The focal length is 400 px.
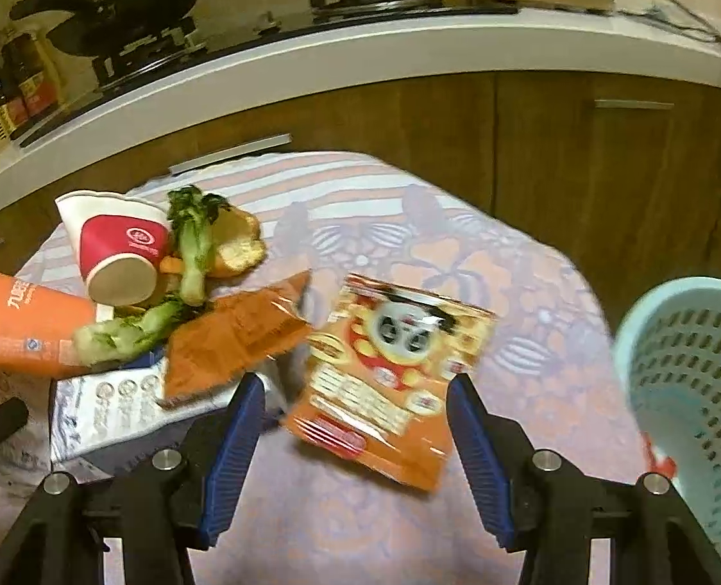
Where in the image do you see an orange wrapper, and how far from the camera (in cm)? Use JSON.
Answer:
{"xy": [231, 339], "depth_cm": 17.1}

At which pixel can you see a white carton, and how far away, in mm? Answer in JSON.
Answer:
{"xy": [103, 410], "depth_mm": 167}

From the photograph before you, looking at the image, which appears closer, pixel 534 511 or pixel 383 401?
pixel 534 511

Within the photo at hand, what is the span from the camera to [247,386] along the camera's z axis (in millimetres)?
110

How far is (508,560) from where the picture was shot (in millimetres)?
127

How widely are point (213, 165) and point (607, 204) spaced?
0.527 m

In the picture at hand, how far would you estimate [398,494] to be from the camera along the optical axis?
155 mm

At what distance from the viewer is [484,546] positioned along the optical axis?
0.437ft

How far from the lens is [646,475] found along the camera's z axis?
0.064 m

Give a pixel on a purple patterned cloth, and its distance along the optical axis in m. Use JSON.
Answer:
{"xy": [334, 576], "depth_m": 0.132}

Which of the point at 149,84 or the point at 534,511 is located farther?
the point at 149,84

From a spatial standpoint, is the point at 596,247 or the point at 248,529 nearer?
the point at 248,529

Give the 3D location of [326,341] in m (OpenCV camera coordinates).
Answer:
(-0.016, 0.023, 0.189)

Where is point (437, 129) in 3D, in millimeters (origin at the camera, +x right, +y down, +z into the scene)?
(85, -178, 401)

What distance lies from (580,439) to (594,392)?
0.093 feet

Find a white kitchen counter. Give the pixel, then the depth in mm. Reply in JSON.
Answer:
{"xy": [360, 57], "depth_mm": 327}

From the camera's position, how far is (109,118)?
33.0 centimetres

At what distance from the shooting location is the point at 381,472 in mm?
150

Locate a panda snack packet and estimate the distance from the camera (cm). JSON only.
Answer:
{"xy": [392, 365], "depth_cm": 18.9}

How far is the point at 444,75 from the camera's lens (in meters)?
0.354

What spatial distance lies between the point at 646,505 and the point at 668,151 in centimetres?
58.3

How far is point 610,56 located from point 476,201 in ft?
0.836

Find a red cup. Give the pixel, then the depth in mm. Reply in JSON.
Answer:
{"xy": [122, 250], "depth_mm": 208}
